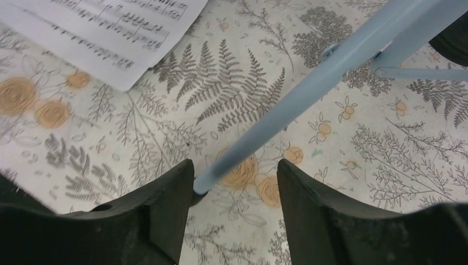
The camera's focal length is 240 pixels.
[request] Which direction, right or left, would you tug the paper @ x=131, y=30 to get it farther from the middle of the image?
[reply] left
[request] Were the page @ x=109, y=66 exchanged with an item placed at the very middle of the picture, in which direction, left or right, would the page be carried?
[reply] right
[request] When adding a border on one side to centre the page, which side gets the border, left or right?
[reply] left
